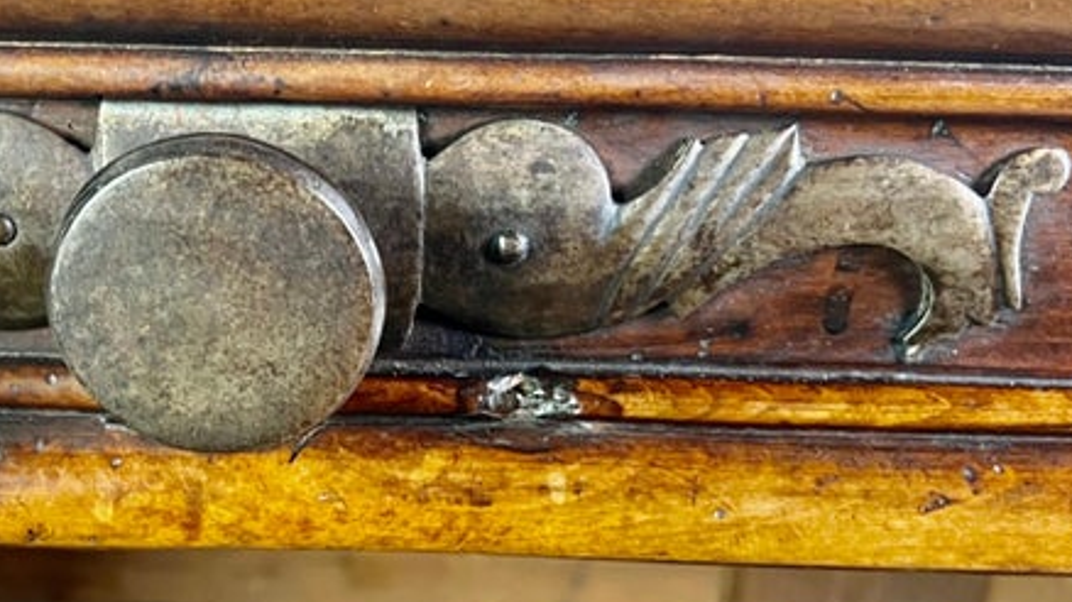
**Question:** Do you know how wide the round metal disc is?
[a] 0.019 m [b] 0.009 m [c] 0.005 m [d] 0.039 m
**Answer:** d

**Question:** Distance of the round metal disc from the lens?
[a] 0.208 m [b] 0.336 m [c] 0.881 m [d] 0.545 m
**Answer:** a

